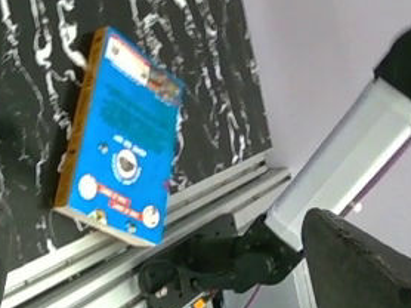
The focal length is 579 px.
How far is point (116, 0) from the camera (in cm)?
64.6
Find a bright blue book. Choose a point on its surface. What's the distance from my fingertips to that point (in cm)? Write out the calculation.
Where the fingertips would meet: at (161, 218), depth ≈ 14.9 cm
Bright blue book: at (123, 138), depth ≈ 59.4 cm
Forward = object depth − fingertip depth = 59.4 − 14.9 = 44.5 cm
Right of the fingertips ≈ -4.5 cm
Down from the fingertips ≈ -2.4 cm
Straight-line distance = √(forward² + right² + down²) = √(44.5² + (-4.5)² + (-2.4)²) = 44.8 cm
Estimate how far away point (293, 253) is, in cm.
58.7
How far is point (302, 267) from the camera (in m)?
0.93
